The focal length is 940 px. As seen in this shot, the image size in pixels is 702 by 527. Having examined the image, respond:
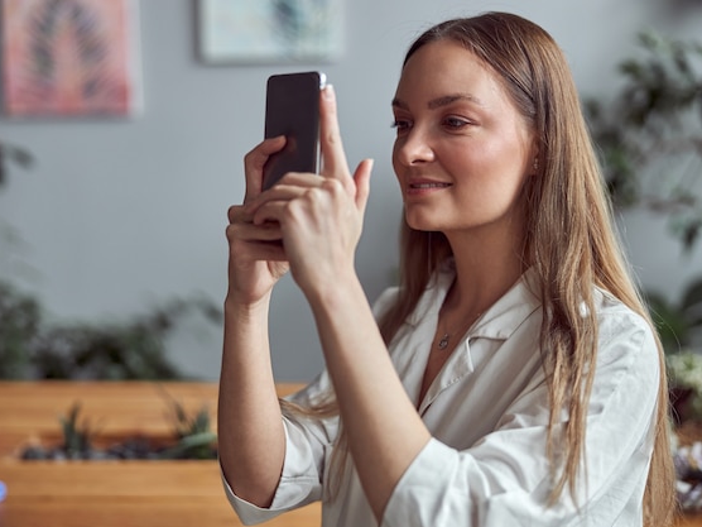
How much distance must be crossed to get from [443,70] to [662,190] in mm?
3146

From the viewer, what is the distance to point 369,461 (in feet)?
3.28

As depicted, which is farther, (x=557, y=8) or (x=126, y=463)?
(x=557, y=8)

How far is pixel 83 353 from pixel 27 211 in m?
0.75

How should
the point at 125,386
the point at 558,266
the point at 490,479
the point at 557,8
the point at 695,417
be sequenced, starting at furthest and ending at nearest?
the point at 557,8 → the point at 125,386 → the point at 695,417 → the point at 558,266 → the point at 490,479

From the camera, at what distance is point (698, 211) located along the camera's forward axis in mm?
3951

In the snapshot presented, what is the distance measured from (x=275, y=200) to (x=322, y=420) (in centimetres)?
56

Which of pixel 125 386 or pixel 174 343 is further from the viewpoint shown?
pixel 174 343

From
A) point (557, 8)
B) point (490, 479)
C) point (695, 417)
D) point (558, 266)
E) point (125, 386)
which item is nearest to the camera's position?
point (490, 479)

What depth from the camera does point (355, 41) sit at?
429cm

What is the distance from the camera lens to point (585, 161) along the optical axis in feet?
4.32

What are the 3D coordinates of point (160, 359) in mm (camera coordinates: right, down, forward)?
(-882, 446, 4348)

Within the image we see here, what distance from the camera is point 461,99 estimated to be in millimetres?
1218

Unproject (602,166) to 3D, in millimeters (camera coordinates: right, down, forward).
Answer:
(1025, -395, 3809)

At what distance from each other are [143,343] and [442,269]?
9.90 feet

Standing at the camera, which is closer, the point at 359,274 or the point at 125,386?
the point at 125,386

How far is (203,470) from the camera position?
7.11 feet

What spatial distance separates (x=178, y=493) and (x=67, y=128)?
9.41ft

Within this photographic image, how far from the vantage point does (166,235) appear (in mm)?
4465

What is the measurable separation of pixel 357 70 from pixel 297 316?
1.17 metres

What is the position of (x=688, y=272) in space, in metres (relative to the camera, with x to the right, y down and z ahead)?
(1.52, 0.04, 4.20)

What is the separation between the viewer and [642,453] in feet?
3.85

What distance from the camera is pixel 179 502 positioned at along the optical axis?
1966 mm
